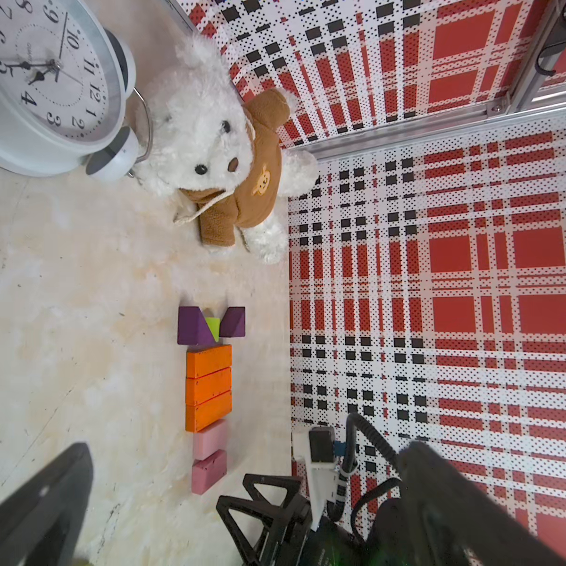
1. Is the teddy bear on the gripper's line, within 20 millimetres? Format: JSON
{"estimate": false}
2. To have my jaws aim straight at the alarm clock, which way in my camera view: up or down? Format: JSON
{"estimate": "up"}
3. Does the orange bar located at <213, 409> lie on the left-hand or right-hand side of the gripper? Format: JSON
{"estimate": "left"}
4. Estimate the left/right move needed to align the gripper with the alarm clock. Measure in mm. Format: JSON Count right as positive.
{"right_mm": -129}
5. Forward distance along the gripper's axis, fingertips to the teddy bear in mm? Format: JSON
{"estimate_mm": 264}
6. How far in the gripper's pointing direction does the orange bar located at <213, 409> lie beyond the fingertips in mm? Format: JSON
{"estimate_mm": 231}
